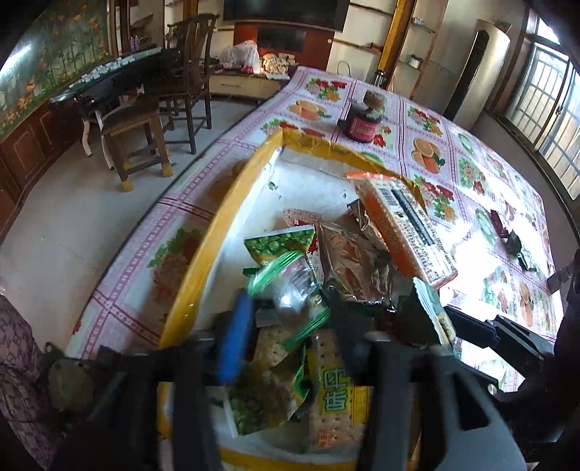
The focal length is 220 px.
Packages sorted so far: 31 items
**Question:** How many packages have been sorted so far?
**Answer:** So far, 31 items have been sorted.

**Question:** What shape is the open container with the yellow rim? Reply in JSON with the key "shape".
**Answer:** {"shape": "rectangular"}

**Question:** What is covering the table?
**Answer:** The table is covered with a cloth printed with fruit and flowers.

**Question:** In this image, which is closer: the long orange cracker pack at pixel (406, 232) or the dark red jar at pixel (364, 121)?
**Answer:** the long orange cracker pack

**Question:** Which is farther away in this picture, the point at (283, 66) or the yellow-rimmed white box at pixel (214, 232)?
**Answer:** the point at (283, 66)

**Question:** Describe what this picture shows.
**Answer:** A gripper's blurry dark fingers reach over a yellow-rimmed white box full of packaged items, which sits on a table with a fruit-patterned cloth in a room with wooden furniture.

